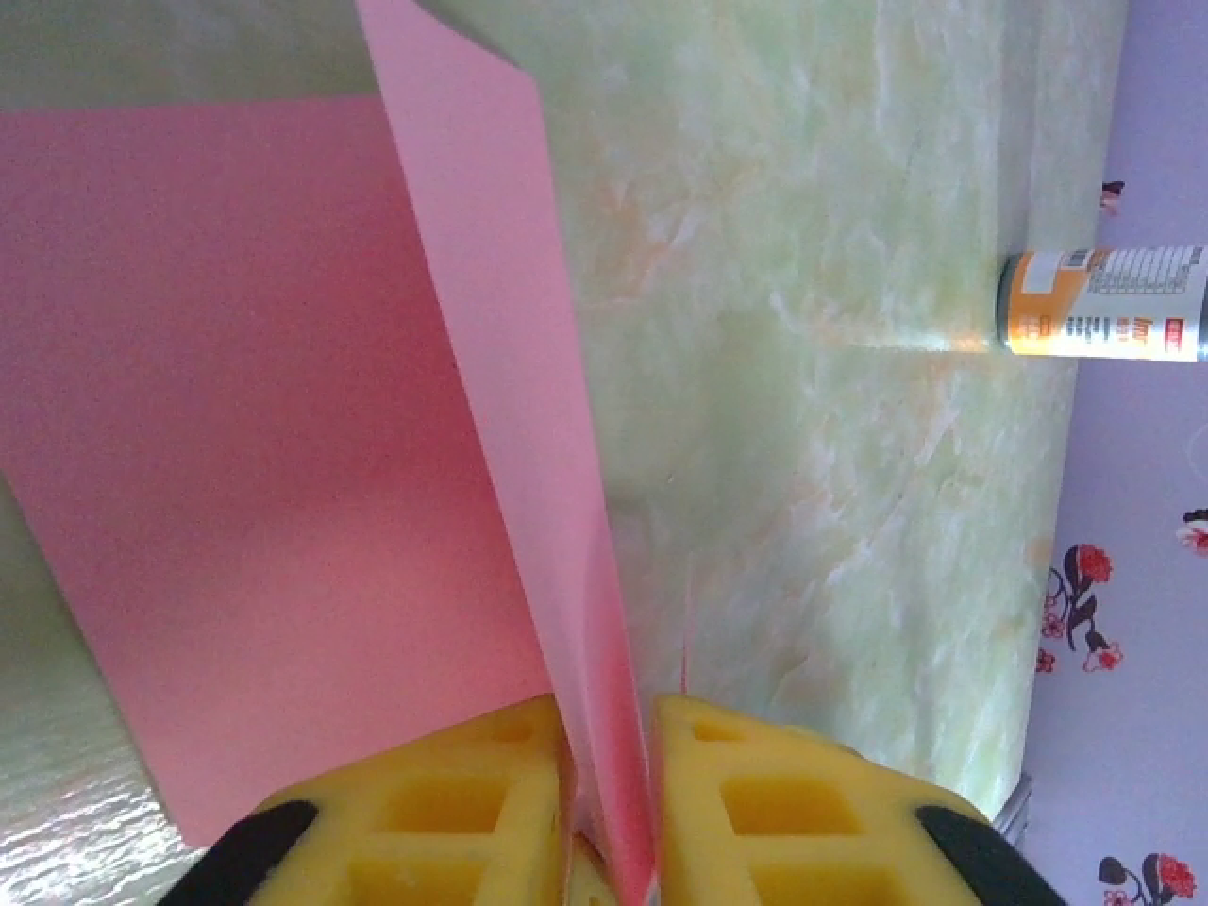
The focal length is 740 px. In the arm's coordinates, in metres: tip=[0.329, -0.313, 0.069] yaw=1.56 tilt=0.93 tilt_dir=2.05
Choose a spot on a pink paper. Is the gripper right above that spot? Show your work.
Pink paper: pixel (240, 457)
Where the gripper would land: (394, 598)
Error right in the picture ~ -0.023 m
Error up in the picture ~ 0.027 m
Picture right, in the arm's axes = (cos(yaw), sin(yaw)) = (cos(1.56), sin(1.56)) = (0.011, 1.000)
Picture up, in the arm's axes = (-sin(yaw), cos(yaw)) = (-1.000, 0.011)
Move = error right * picture right + error up * picture up = -0.023 * (0.011, 1.000) + 0.027 * (-1.000, 0.011) = (-0.027, -0.023) m
Target = tip + move = (0.329, -0.313) + (-0.027, -0.023) = (0.302, -0.336) m
Length of the move = sqrt((-0.027)**2 + (-0.023)**2) = 0.035 m
Lined up (within 0.02 m)? 0.035 >= 0.02, so no
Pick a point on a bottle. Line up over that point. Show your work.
Bottle: pixel (1101, 302)
Where the gripper would land: (394, 598)
Error right in the picture ~ 0.353 m
Error up in the picture ~ 0.071 m
Picture right, in the arm's axes = (cos(yaw), sin(yaw)) = (cos(1.56), sin(1.56)) = (0.011, 1.000)
Picture up, in the arm's axes = (-sin(yaw), cos(yaw)) = (-1.000, 0.011)
Move = error right * picture right + error up * picture up = 0.353 * (0.011, 1.000) + 0.071 * (-1.000, 0.011) = (-0.067, 0.354) m
Target = tip + move = (0.329, -0.313) + (-0.067, 0.354) = (0.262, 0.041) m
Length of the move = sqrt((-0.067)**2 + 0.354**2) = 0.360 m
Lined up before the move (within 0.02 m)? 0.360 >= 0.02, so no
